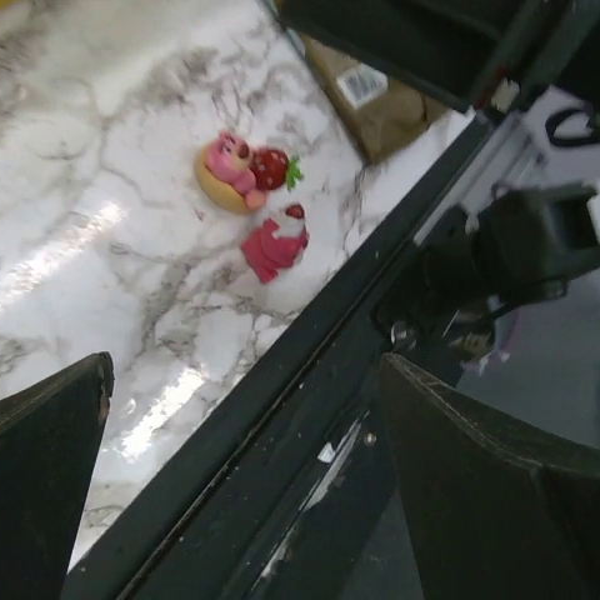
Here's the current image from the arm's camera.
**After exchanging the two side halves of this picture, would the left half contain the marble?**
no

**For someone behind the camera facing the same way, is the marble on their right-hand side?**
no

